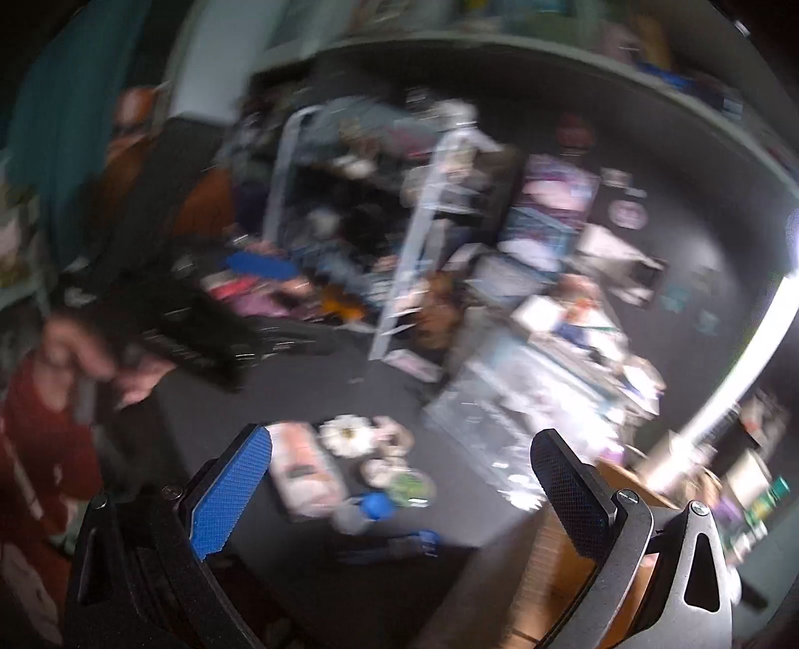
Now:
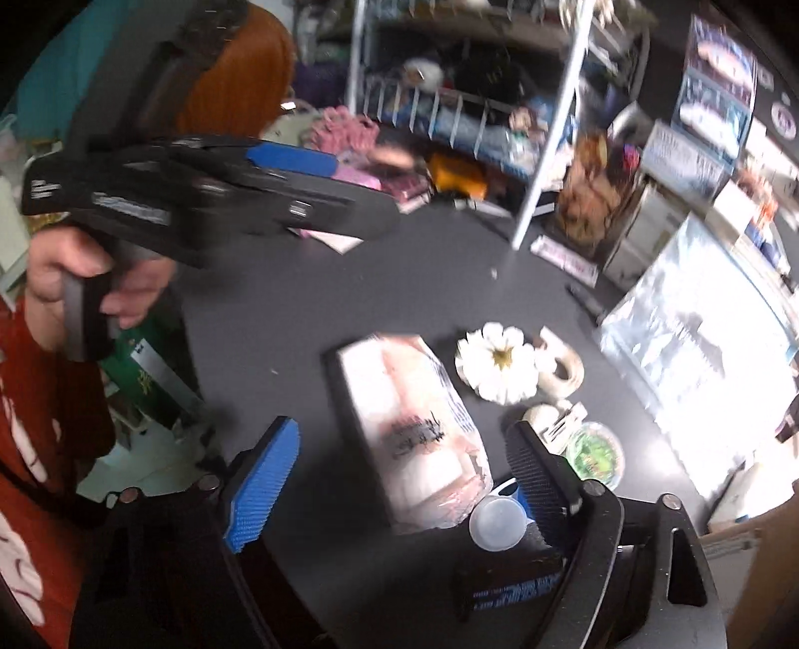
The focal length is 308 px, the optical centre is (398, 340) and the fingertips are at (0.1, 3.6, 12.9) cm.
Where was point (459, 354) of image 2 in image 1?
[319, 432]
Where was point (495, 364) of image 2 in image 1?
[344, 437]
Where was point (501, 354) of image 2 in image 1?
[348, 432]
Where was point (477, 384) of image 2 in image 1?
[333, 448]
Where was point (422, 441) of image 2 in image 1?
[304, 474]
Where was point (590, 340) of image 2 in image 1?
[418, 420]
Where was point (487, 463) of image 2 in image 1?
[339, 487]
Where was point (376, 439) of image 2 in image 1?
[279, 473]
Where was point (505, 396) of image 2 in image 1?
[350, 454]
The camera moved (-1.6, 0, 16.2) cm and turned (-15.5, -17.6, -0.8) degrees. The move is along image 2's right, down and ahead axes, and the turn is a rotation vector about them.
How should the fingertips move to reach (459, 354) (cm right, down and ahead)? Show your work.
In image 1: (319, 432)
Lens distortion: too large to triangulate
Estimated depth: about 18.5 cm
Right of the camera = (x - centre x) * depth / focal length = (459 - 398) * 18.5 / 308 = 3.7 cm
Down from the camera = (y - centre y) * depth / focal length = (354 - 340) * 18.5 / 308 = 0.8 cm
Offset = (right, down, depth) - fingertips = (3.7, 0.8, 18.5) - (0.1, 3.6, 12.9) = (3.6, -2.8, 5.6) cm
Would the fingertips close on that exact spot? no
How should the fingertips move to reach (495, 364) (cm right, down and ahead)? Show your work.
In image 1: (344, 437)
Lens distortion: too large to triangulate
Estimated depth: about 18.1 cm
Right of the camera: about 5.9 cm
Down from the camera: about 1.4 cm
Offset = (right, down, depth) - fingertips = (5.9, 1.4, 18.1) - (0.1, 3.6, 12.9) = (5.8, -2.2, 5.2) cm
Would the fingertips close on that exact spot? no
